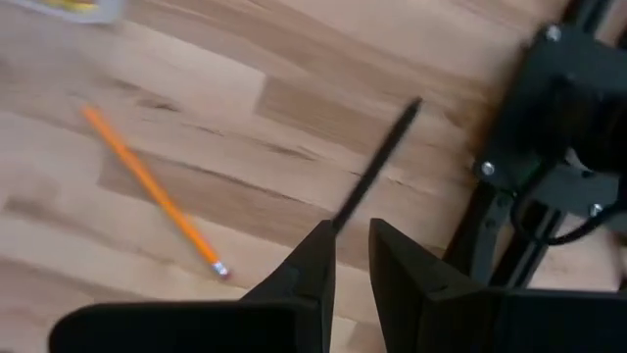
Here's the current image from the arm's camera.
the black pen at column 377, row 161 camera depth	10.6 inches
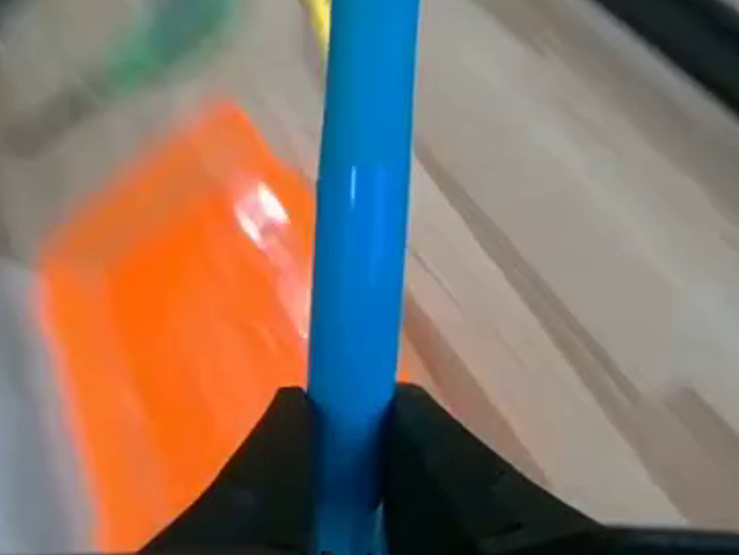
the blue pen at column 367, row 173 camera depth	3.7 inches
